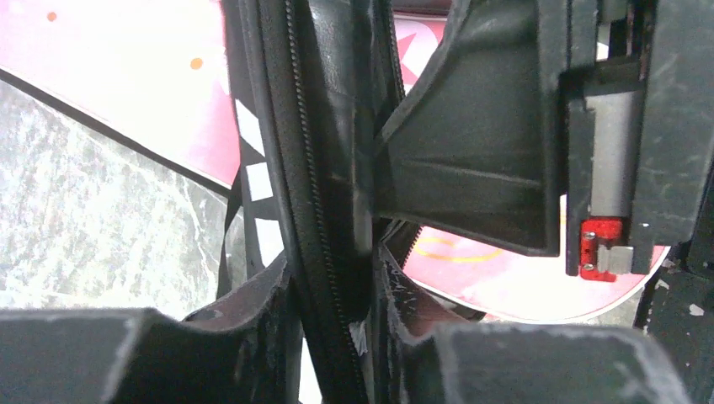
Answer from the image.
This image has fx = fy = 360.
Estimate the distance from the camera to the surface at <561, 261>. 0.278 m.
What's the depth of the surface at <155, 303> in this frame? 0.336 m.
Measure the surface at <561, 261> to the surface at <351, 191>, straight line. 0.231 m.
